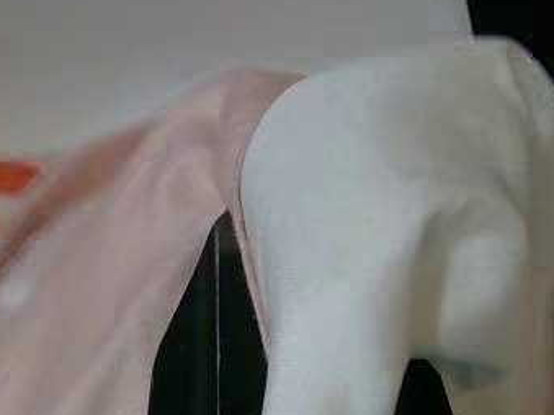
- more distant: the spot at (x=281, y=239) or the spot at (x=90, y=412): spot at (x=90, y=412)
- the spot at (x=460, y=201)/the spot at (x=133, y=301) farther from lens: spot at (x=133, y=301)
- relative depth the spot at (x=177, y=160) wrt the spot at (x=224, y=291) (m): 0.065
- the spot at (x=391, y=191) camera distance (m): 0.076
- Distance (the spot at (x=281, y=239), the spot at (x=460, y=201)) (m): 0.020
